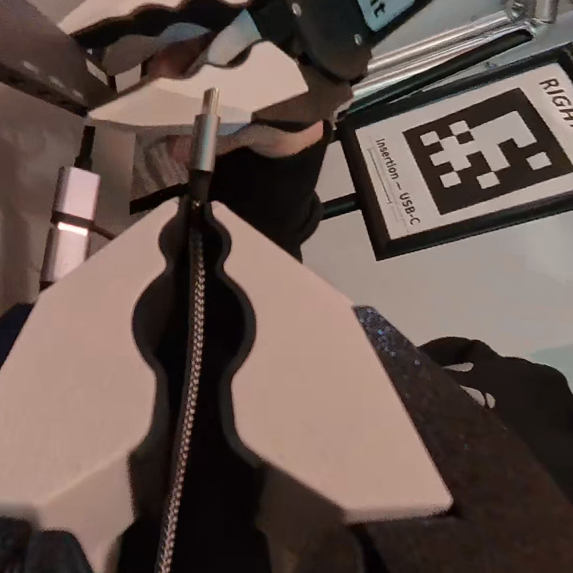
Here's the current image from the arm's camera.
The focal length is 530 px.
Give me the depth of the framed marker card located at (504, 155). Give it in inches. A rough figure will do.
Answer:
28 inches
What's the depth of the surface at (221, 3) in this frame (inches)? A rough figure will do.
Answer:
8 inches
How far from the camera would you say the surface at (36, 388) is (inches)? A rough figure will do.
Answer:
3 inches
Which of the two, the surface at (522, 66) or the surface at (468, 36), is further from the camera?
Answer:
The surface at (468, 36)
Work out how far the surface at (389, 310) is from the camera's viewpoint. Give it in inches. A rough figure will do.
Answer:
120 inches
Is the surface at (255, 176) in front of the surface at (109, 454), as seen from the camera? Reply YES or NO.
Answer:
NO
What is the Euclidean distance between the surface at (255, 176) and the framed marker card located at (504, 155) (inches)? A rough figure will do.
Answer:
19 inches
